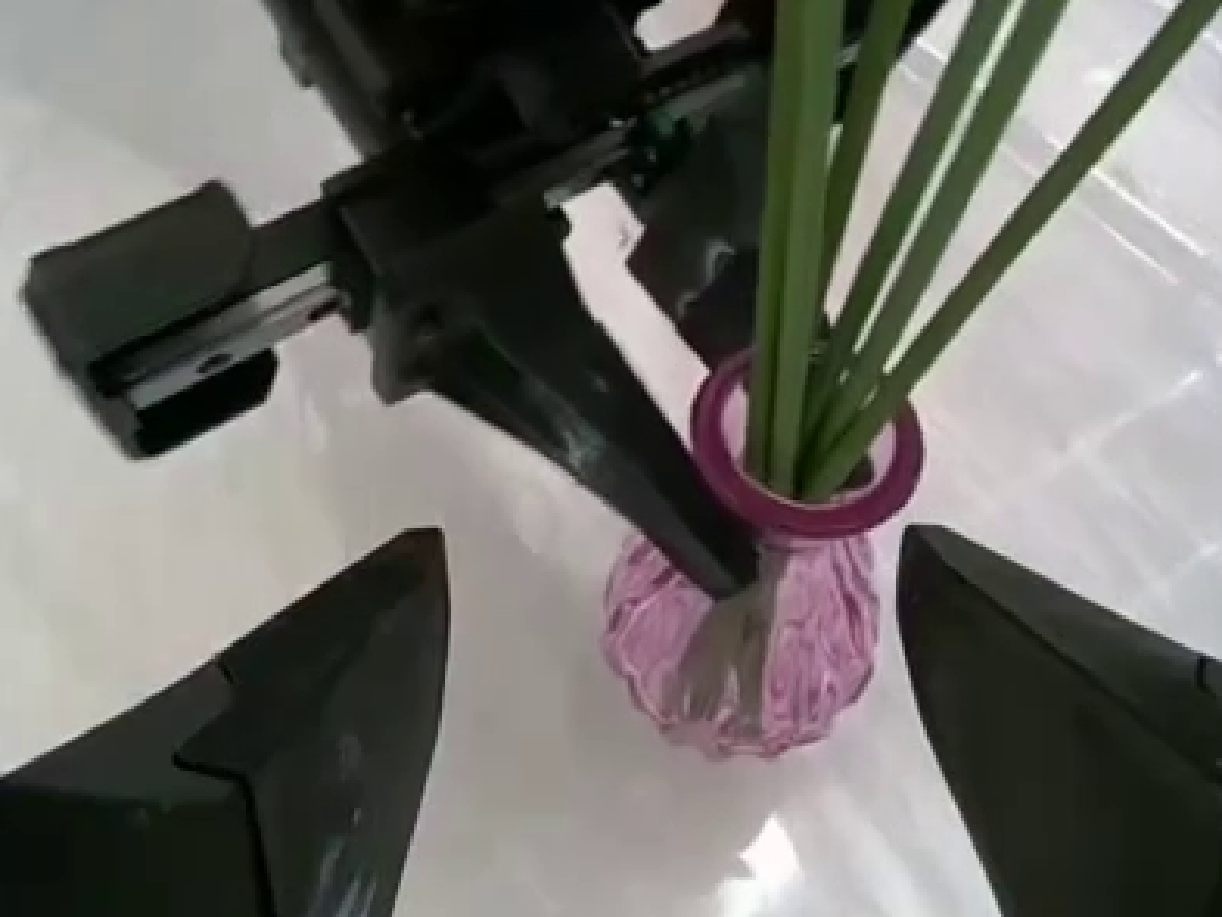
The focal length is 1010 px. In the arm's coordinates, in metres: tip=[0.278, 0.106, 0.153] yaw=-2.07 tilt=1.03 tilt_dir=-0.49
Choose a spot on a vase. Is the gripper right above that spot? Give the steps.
Vase: pixel (760, 710)
Spot straight below the gripper: (631, 908)
Offset right in the picture ~ 0.024 m
Offset up in the picture ~ 0.025 m
Picture right, in the arm's axes = (cos(yaw), sin(yaw)) = (cos(-2.07), sin(-2.07)) = (-0.479, -0.878)
Picture up, in the arm's axes = (-sin(yaw), cos(yaw)) = (0.878, -0.479)
Move = offset right * picture right + offset up * picture up = 0.024 * (-0.479, -0.878) + 0.025 * (0.878, -0.479) = (0.010, -0.033) m
New position = tip + move = (0.278, 0.106) + (0.010, -0.033) = (0.288, 0.073) m
Distance to move = sqrt(0.010**2 + (-0.033)**2) = 0.034 m
Lined up (within 0.02 m)? 0.034 >= 0.02, so no
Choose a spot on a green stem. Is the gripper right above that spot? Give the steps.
Green stem: pixel (841, 411)
Spot straight below the gripper: (631, 908)
Offset right in the picture ~ 0.030 m
Offset up in the picture ~ 0.047 m
Picture right, in the arm's axes = (cos(yaw), sin(yaw)) = (cos(-2.07), sin(-2.07)) = (-0.479, -0.878)
Picture up, in the arm's axes = (-sin(yaw), cos(yaw)) = (0.878, -0.479)
Move = offset right * picture right + offset up * picture up = 0.030 * (-0.479, -0.878) + 0.047 * (0.878, -0.479) = (0.027, -0.049) m
New position = tip + move = (0.278, 0.106) + (0.027, -0.049) = (0.305, 0.057) m
Distance to move = sqrt(0.027**2 + (-0.049)**2) = 0.056 m
Lined up (within 0.02 m)? 0.056 >= 0.02, so no
